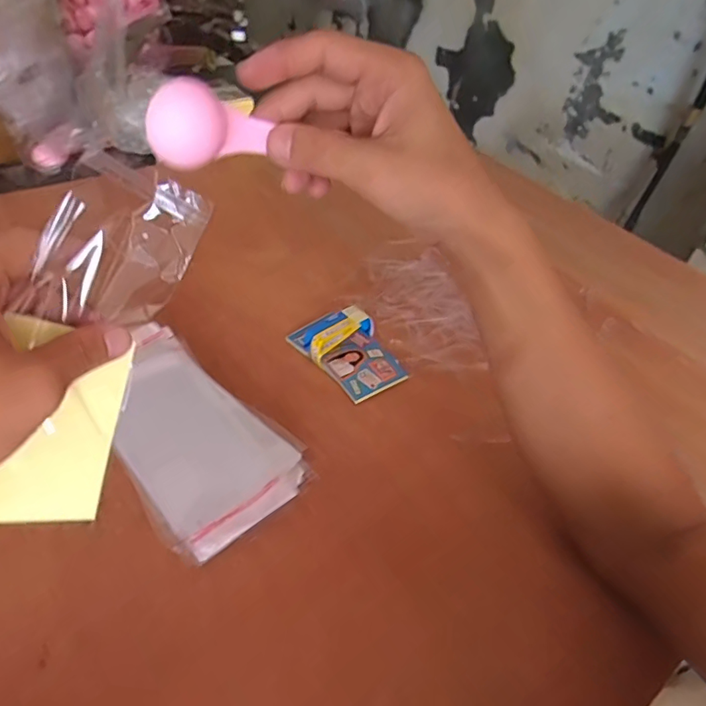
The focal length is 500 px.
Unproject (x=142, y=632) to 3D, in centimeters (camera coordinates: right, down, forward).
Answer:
(-12.3, 16.4, 29.6)

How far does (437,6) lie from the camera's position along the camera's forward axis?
1.490m

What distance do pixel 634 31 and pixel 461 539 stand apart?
45.89 inches

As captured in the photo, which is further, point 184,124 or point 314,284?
point 314,284

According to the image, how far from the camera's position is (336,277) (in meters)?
0.574

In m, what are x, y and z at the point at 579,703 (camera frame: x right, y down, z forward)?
(0.130, 0.200, 0.289)

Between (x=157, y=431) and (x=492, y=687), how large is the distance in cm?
27.0

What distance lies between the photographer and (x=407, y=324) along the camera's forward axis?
521 mm

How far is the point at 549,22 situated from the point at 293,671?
1.430m

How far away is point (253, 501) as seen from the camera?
1.087 ft

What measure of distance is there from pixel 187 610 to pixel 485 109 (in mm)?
1510

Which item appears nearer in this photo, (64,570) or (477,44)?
(64,570)

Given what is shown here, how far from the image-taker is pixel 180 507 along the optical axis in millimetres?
330

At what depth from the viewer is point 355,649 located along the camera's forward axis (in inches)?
11.55

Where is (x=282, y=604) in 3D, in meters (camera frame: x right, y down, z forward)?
(-0.043, 0.154, 0.308)

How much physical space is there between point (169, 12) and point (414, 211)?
929 millimetres

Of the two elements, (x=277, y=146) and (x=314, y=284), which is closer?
(x=277, y=146)

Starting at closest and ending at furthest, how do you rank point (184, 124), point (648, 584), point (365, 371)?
point (184, 124), point (648, 584), point (365, 371)

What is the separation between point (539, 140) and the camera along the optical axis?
51.97 inches

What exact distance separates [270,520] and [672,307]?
517 millimetres

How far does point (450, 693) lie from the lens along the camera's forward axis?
0.286m

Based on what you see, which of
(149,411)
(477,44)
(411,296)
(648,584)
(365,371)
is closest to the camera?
(648,584)

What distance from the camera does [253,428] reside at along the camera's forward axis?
37.8 cm
